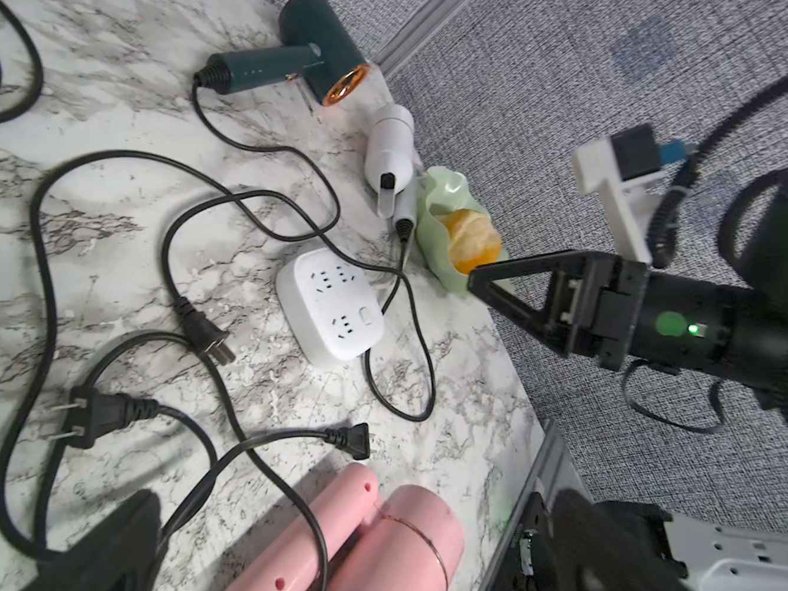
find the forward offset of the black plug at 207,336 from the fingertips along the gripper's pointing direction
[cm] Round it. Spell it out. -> fifteen centimetres
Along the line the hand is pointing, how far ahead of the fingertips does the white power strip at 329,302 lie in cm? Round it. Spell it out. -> twenty-three centimetres
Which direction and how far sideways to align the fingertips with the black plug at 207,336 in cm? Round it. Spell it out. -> left: nine centimetres
